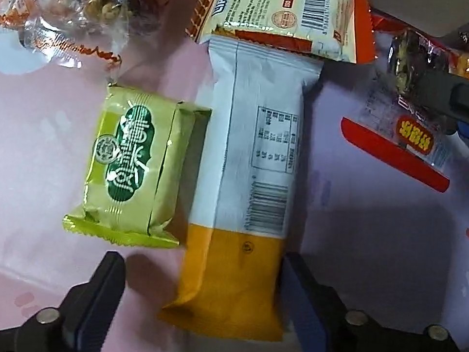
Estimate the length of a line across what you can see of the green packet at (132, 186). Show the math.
Real span ≈ 6.0 cm
Edge pixels: (118, 243), (157, 95)
Span in pixels = √((157 - 118)² + (243 - 95)²) = 153 px
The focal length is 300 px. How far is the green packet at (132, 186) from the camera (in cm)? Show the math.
Distance from the camera = focal length × real span / span in pixels = 300 × 6.0 / 153 = 11.8 cm
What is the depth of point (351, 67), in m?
0.134
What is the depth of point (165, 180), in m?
0.112
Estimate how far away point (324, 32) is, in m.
0.109
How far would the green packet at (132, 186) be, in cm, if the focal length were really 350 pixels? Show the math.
Distance from the camera = focal length × real span / span in pixels = 350 × 6.0 / 153 = 13.7 cm
